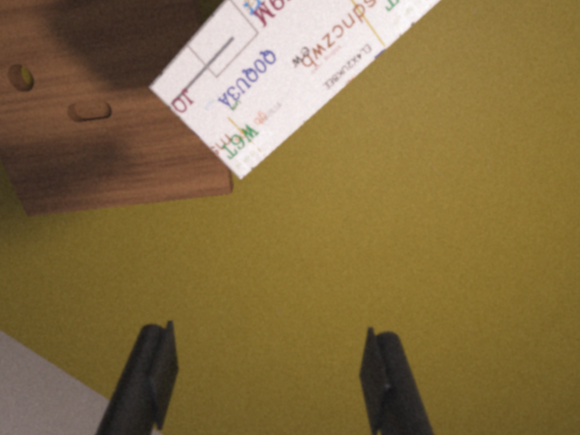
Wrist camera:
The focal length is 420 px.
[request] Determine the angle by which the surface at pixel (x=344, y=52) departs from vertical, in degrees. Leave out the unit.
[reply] 90
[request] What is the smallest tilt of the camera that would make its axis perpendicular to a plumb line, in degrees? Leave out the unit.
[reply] 65
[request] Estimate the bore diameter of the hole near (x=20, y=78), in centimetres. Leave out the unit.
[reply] 2
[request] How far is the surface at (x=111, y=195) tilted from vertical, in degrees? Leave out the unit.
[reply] 90
